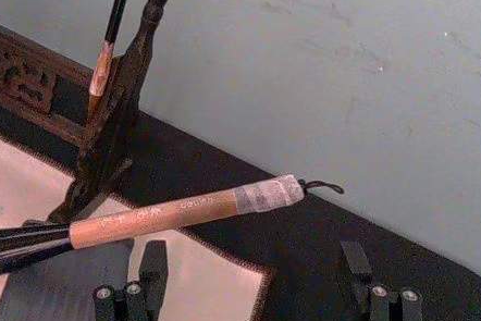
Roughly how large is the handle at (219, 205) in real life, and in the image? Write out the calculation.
Actual size ≈ 11.4 cm
Opposite edges: (70, 239), (301, 187)
Size in the image = sqrt((301 - 70)^2 + (239 - 187)^2) = 237 px
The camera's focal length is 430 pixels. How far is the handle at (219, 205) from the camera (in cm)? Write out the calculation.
Depth = focal length * actual size / size in the image = 430 * 11.4 / 237 = 20.7 cm
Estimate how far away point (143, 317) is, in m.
0.129
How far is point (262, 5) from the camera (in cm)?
42.3
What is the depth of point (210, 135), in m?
0.490
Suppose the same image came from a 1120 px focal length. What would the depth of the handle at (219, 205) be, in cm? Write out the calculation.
Depth = focal length * actual size / size in the image = 1120 * 11.4 / 237 = 53.9 cm
